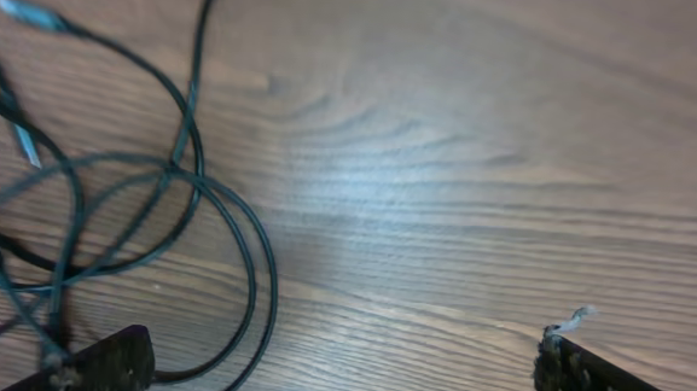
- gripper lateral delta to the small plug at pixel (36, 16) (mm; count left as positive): 177
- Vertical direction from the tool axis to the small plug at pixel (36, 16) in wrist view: up
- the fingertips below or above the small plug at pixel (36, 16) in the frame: below
